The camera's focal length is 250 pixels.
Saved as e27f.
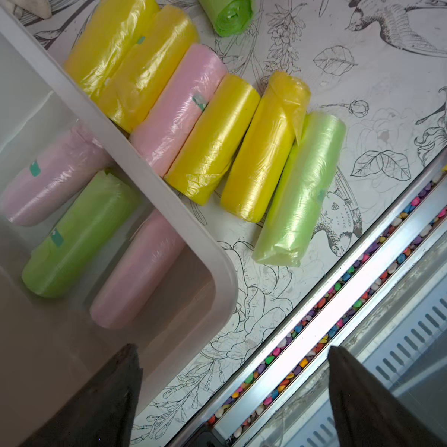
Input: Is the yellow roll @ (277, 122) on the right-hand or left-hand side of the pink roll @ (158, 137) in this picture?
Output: right
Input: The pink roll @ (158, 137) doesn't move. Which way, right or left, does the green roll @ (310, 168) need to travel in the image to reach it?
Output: left
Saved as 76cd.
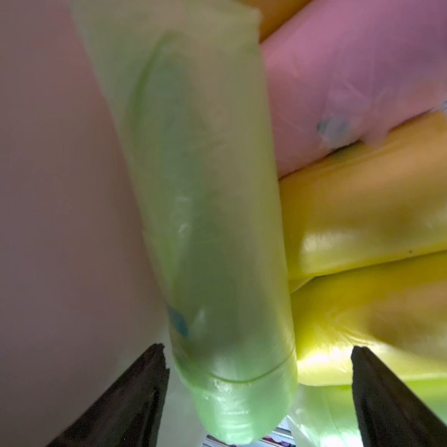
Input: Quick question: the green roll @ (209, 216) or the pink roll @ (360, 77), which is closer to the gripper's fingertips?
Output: green roll
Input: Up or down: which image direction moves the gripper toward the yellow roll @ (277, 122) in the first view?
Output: up
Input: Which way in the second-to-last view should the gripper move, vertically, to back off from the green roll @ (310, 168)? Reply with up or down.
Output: down
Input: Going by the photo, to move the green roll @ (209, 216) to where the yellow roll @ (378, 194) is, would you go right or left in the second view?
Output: right
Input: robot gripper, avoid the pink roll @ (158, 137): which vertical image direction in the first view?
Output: down
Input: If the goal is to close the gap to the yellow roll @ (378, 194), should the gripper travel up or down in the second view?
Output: up
